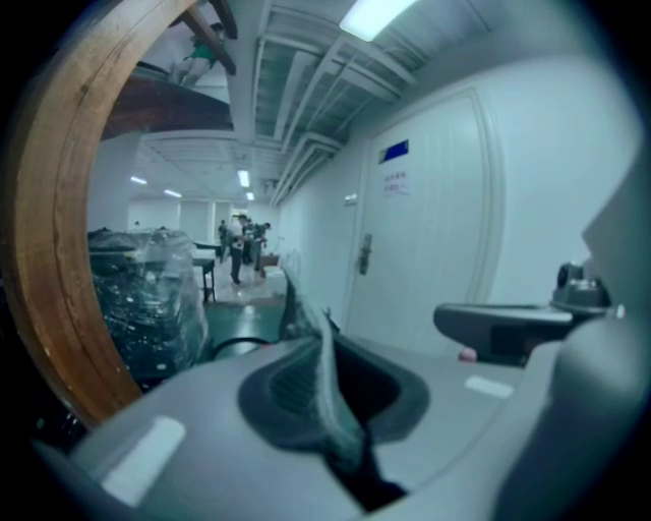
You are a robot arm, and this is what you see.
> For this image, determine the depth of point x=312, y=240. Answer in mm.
Roughly 2484 mm from the viewpoint.
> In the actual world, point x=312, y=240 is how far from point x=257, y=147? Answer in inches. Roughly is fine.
I get 65 in.
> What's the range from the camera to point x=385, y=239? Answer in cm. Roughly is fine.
105 cm from the camera.
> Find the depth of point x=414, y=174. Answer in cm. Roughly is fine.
Roughly 81 cm.
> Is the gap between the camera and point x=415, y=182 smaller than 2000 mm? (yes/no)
Yes
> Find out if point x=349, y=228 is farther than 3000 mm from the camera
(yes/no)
No
